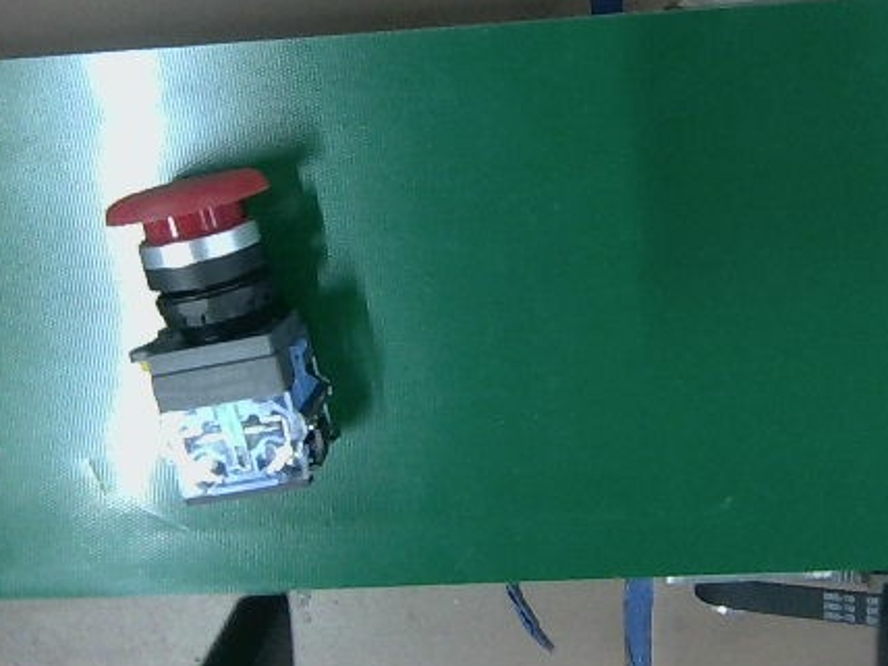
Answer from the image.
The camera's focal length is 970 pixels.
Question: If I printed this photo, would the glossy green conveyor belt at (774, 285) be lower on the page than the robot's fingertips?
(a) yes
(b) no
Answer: b

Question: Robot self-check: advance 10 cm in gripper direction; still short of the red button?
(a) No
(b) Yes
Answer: a

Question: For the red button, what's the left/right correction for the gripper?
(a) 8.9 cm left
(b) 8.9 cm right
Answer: a

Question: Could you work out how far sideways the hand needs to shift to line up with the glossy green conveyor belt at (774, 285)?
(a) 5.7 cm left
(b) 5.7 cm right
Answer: b

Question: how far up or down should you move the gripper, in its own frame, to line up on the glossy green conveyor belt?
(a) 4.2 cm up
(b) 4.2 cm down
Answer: a

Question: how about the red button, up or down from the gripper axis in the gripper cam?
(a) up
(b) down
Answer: a

